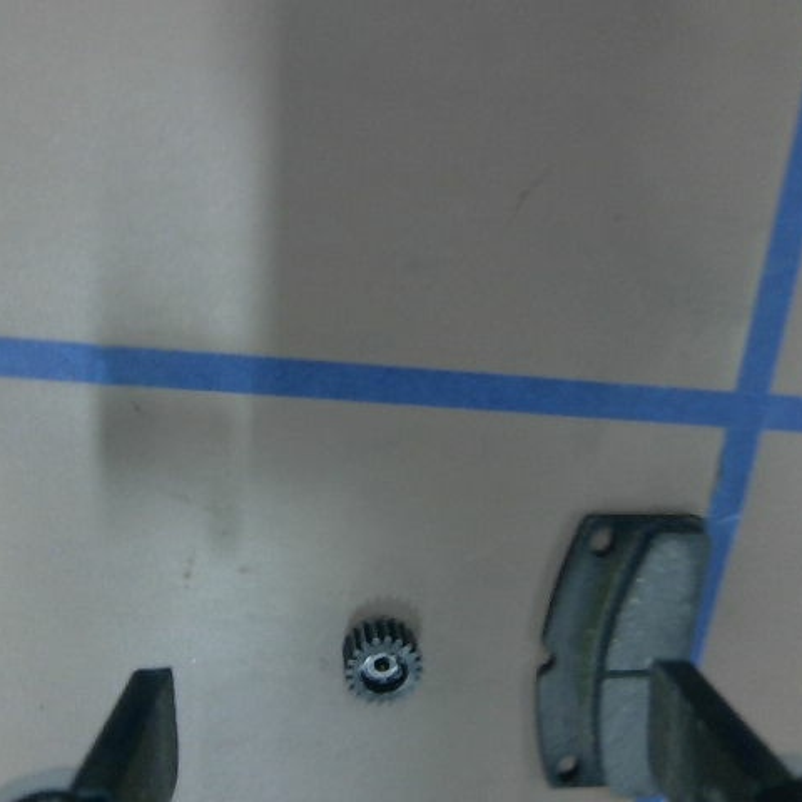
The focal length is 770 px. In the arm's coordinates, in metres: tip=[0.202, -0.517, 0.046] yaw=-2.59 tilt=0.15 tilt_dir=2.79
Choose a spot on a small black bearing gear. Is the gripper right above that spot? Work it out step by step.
Small black bearing gear: pixel (381, 655)
Spot straight below the gripper: (373, 566)
Error right in the image ≈ 0.001 m
Error up in the image ≈ -0.023 m
Image right, in the arm's axes = (cos(yaw), sin(yaw)) = (cos(-2.59), sin(-2.59)) = (-0.852, -0.524)
Image up, in the arm's axes = (-sin(yaw), cos(yaw)) = (0.524, -0.852)
Move = error right · image right + error up · image up = 0.001 · (-0.852, -0.524) + (-0.023) · (0.524, -0.852) = (-0.013, 0.019) m
Target = tip + move = (0.202, -0.517) + (-0.013, 0.019) = (0.189, -0.498) m
Length of the move = √((-0.013)² + 0.019²) = 0.023 m
Lined up (within 0.02 m)? 0.023 ≥ 0.02, so no
